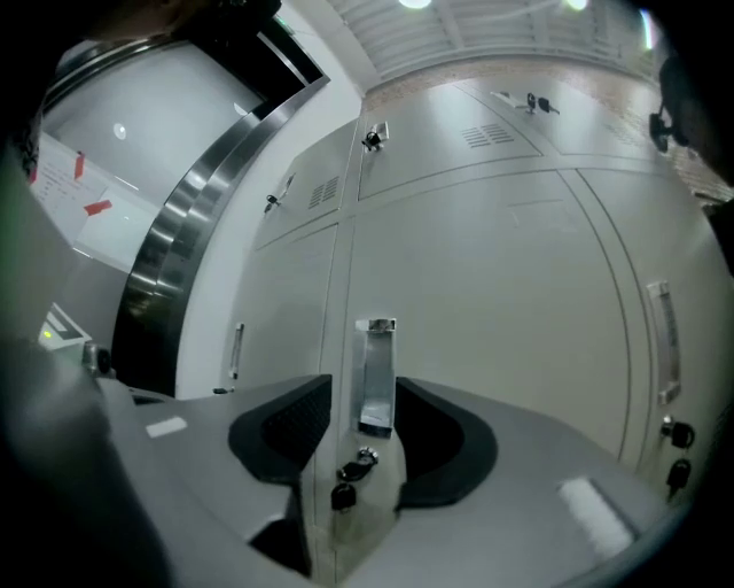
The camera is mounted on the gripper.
What's the z-distance of the handle seen at [377, 378] from the camera? A rough figure will do.
0.15m
Which is nearest the camera out of the surface at [497, 363] and the surface at [481, 178]?
The surface at [497, 363]
What's farther from the viewpoint: the surface at [333, 217] or the surface at [481, 213]?
The surface at [333, 217]
Of the surface at [345, 376] and the surface at [443, 168], which is a longer way from the camera?
The surface at [443, 168]
Give me the direct distance from the handle seen at [377, 378] to the surface at [333, 217]. A rough figure will do.
0.23m
